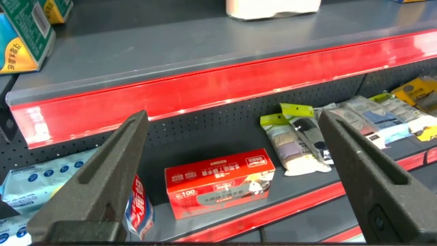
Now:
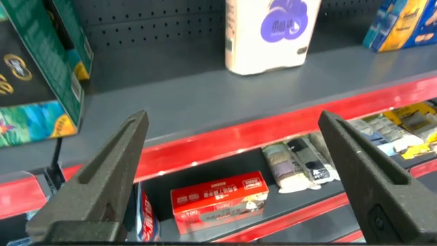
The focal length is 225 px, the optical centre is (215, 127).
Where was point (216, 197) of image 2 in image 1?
[216, 176]
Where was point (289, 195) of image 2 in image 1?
[297, 177]
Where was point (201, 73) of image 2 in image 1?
[198, 20]
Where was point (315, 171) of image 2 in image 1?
[325, 152]
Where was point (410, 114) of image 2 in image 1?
[425, 95]
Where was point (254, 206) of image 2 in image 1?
[258, 187]
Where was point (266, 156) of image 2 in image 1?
[270, 137]
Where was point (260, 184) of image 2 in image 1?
[265, 161]
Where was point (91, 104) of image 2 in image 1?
[63, 45]
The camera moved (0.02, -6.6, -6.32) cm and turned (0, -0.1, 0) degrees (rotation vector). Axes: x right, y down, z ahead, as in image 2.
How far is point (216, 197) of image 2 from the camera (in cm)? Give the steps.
In image 1: (216, 176)
Lens distortion: small
With the camera's turn undone = (216, 176) rotated by (0, 0.1, 0) degrees = (216, 176)
Parallax in y = 176 - 197 = -21 px
Pixels from centre = 176 - 127 = 49 px
Depth = (focal length × move down - pixels from centre × move ahead) / parallax = (225 × (-6.6) - 49 × (-6.32)) / (-21) = (-1485 - (-309.68)) / (-21) = -1175.32 / (-21) = 56.0 cm
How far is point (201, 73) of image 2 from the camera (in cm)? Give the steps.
In image 1: (198, 20)
Lens distortion: small
With the camera's turn undone = (198, 20) rotated by (0, 0.1, 0) degrees = (198, 20)
Parallax in y = 20 - 73 = -53 px
Pixels from centre = 20 - 127 = -107 px
Depth = (focal length × move down - pixels from centre × move ahead) / parallax = (225 × (-6.6) - (-107) × (-6.32)) / (-53) = (-1485 - 676.24) / (-53) = -2161.24 / (-53) = 40.8 cm
